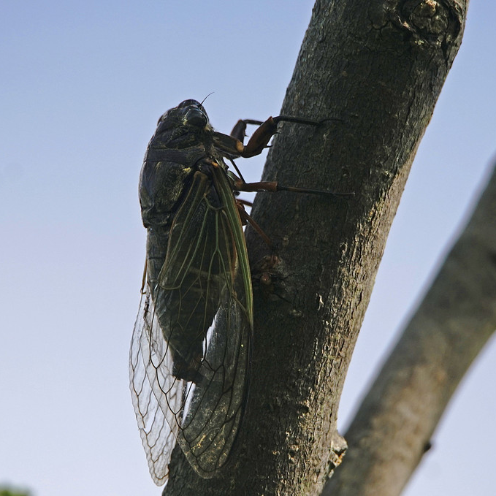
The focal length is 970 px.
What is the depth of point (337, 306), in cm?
12.8
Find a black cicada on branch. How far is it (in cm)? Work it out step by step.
Position in the image: (195, 291)
Edge pixels: (160, 484), (201, 106)
Apparent size = √((201 - 160)² + (484 - 106)²) = 380 px
Physical size ≈ 6.3 cm
Depth = focal length × physical size / apparent size = 970 × 6.3 / 380 = 16.1 cm
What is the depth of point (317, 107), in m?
0.133
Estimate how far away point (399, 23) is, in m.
0.126
